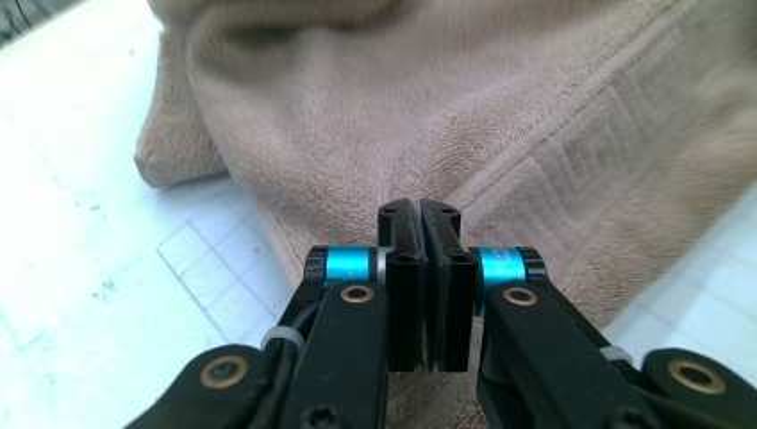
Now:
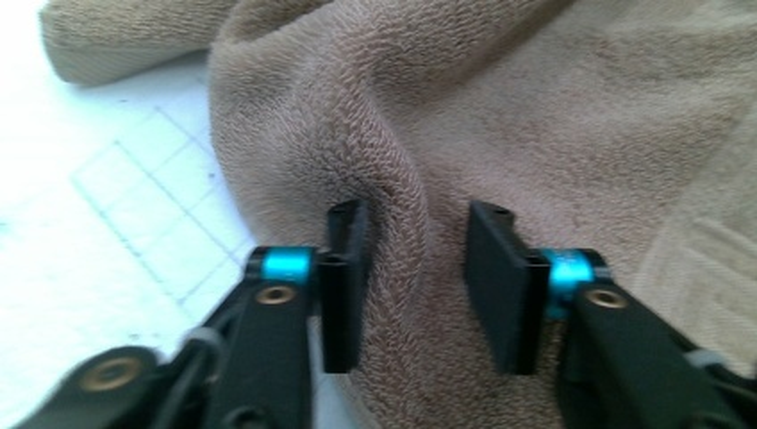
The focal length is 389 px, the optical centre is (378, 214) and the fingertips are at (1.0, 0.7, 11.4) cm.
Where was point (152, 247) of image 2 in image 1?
[214, 304]
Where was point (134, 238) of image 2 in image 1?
[201, 297]
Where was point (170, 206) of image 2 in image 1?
[226, 273]
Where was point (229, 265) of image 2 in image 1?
[269, 319]
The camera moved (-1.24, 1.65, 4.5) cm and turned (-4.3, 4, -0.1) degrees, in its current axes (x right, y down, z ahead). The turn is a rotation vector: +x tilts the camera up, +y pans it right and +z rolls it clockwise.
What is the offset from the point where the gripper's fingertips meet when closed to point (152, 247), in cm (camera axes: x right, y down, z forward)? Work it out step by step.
Match in image 1: (214, 304)
Lens distortion: small
Without the rotation = (214, 304) rotated by (4.3, -4, 0.1) degrees = (184, 276)
Shift in x = 184 - 152 = 32 px
Pixels from centre = 184 - 378 = -194 px
Depth = (focal length * move right - pixels from centre * move ahead) / shift = (389 * (-1.24) - (-194) * 4.5) / 32 = (-482.36 - (-873)) / 32 = 390.64 / 32 = 12.2 cm
Right of the camera = (x - centre x) * depth / focal length = (152 - 378) * 12.2 / 389 = -7.1 cm
Down from the camera = (y - centre y) * depth / focal length = (247 - 214) * 12.2 / 389 = 1.0 cm
From the fingertips = (right, down, depth) - fingertips = (-7.1, 1.0, 12.2) - (1.0, 0.7, 11.4) = (-8.1, 0.3, 0.8) cm
Between the fingers? no
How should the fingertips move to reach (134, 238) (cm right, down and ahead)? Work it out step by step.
Match in image 1: (201, 297)
Lens distortion: small
Without the rotation = (201, 297) rotated by (4.3, -4, 0.1) degrees = (170, 269)
Shift in x = 170 - 134 = 36 px
Pixels from centre = 170 - 378 = -208 px
Depth = (focal length * move right - pixels from centre * move ahead) / shift = (389 * (-1.24) - (-208) * 4.5) / 36 = (-482.36 - (-936)) / 36 = 453.64 / 36 = 12.6 cm
Right of the camera = (x - centre x) * depth / focal length = (134 - 378) * 12.6 / 389 = -7.9 cm
Down from the camera = (y - centre y) * depth / focal length = (238 - 214) * 12.6 / 389 = 0.8 cm
From the fingertips = (right, down, depth) - fingertips = (-7.9, 0.8, 12.6) - (1.0, 0.7, 11.4) = (-8.9, 0.1, 1.2) cm
Between the fingers? no
